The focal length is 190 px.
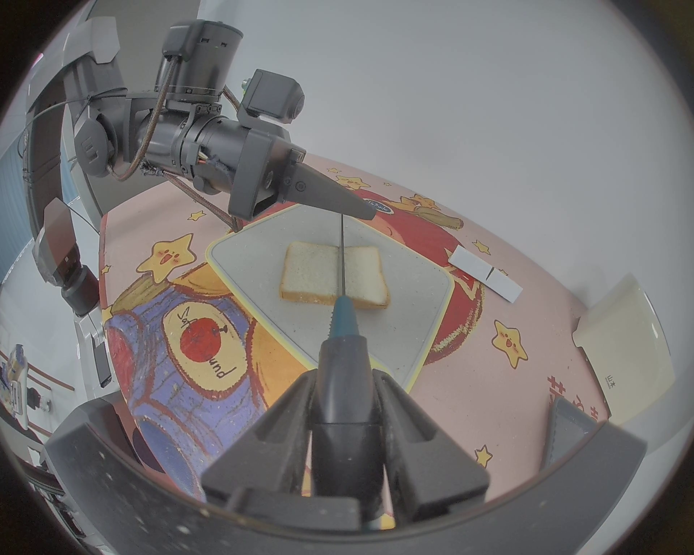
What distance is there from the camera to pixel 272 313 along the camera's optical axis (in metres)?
0.156

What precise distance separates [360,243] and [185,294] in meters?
0.211

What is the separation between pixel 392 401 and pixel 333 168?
1.658ft

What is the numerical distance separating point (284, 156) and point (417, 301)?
6.98 inches

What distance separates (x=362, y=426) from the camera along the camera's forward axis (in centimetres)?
5.6

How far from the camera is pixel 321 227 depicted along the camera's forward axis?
0.825 ft

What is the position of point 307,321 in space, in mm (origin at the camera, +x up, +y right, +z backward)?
(-38, -33, -156)

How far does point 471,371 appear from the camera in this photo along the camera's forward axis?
14.8 centimetres

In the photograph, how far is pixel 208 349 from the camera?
0.126 m

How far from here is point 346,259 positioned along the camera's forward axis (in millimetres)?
200

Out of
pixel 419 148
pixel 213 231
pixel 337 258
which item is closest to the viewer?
pixel 337 258

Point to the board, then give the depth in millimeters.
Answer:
(246,253), 198 millimeters

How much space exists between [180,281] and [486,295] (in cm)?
37.5

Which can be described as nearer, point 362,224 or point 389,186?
point 362,224

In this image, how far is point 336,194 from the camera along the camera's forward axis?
0.132m

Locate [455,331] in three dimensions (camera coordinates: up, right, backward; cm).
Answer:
(-5.7, 11.3, -17.6)

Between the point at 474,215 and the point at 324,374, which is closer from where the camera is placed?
the point at 324,374

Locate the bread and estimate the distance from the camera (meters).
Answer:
[334,274], 0.184 meters

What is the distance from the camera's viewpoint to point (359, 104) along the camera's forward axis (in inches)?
14.52
